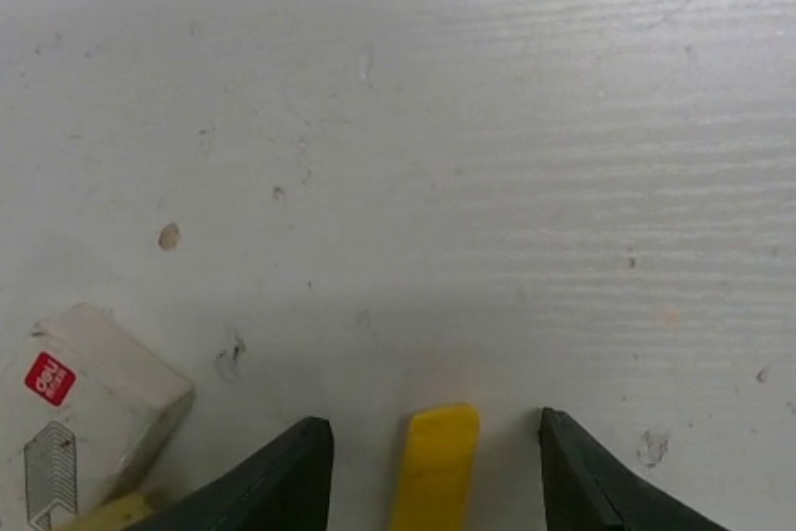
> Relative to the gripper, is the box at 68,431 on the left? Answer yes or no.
yes
